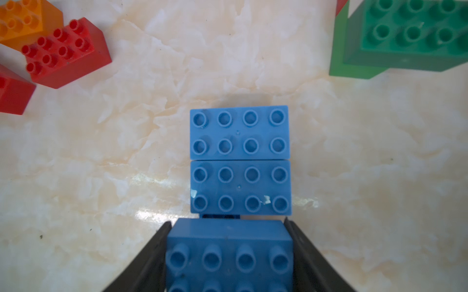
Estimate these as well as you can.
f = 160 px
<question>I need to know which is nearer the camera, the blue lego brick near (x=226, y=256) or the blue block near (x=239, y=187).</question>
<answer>blue lego brick</answer>
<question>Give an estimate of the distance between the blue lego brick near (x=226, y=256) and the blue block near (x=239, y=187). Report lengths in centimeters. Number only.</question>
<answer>3.4</answer>
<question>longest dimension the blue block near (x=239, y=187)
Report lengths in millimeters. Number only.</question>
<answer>62</answer>
